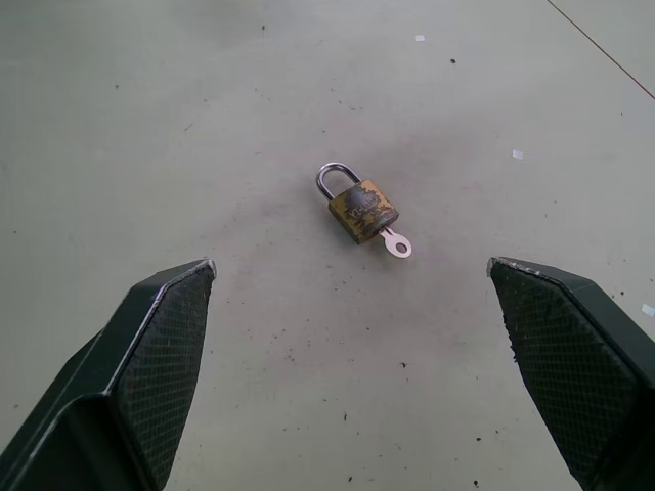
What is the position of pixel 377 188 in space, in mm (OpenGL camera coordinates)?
(25, 26, -186)

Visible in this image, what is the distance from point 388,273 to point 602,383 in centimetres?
11.6

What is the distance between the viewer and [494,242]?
18.4cm

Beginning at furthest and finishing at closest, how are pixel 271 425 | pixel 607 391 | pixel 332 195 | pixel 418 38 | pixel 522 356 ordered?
1. pixel 418 38
2. pixel 332 195
3. pixel 271 425
4. pixel 522 356
5. pixel 607 391

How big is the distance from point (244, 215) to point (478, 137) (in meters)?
0.128

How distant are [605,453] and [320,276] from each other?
124mm

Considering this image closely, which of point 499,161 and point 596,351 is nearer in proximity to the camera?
point 596,351

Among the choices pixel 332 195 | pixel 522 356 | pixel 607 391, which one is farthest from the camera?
pixel 332 195

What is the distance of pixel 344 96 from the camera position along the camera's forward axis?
223 mm

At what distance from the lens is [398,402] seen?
147 millimetres

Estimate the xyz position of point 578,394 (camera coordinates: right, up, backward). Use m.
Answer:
(0.044, -0.025, -0.068)

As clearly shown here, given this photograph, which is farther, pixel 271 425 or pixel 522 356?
pixel 271 425

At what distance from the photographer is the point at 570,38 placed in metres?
0.251

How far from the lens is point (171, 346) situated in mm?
73

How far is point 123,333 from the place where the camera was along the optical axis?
64 mm

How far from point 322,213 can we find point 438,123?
0.275 feet

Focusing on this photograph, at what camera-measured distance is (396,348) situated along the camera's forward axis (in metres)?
0.160

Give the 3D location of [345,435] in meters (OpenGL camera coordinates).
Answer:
(0.008, -0.068, -0.143)

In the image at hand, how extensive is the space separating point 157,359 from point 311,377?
0.317ft

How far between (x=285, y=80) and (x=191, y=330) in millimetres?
181

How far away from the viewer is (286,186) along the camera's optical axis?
19.6 cm

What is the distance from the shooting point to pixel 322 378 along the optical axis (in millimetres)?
156

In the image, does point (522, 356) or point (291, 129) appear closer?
point (522, 356)
